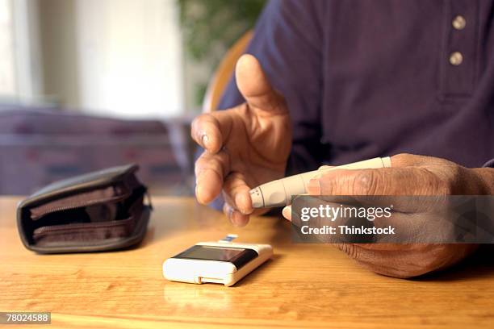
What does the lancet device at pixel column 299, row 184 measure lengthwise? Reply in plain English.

Lengthwise, the lancet device at pixel column 299, row 184 comes in at around 9.6 centimeters.

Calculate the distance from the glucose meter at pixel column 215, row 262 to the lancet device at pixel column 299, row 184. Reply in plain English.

Measured in 3D, the distance from the glucose meter at pixel column 215, row 262 to the lancet device at pixel column 299, row 184 is 7.7 centimeters.

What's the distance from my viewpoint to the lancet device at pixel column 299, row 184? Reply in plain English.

The lancet device at pixel column 299, row 184 appears at a camera distance of 57.4 centimeters.

